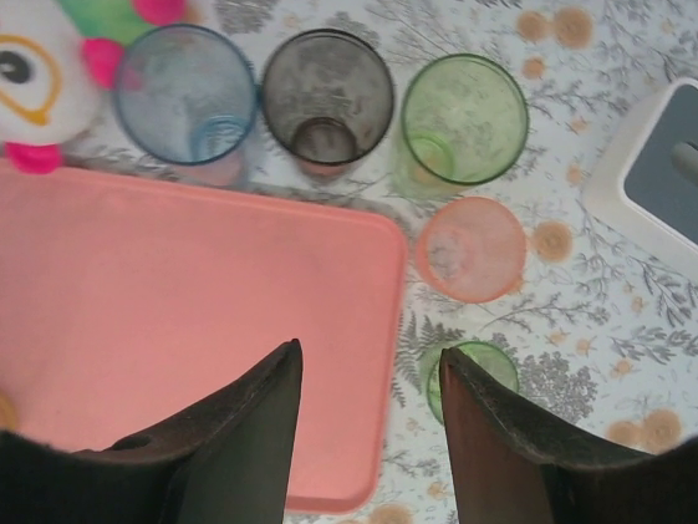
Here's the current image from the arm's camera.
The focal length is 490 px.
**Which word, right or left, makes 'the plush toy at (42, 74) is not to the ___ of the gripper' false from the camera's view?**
left

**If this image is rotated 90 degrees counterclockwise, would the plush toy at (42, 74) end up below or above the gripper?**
below

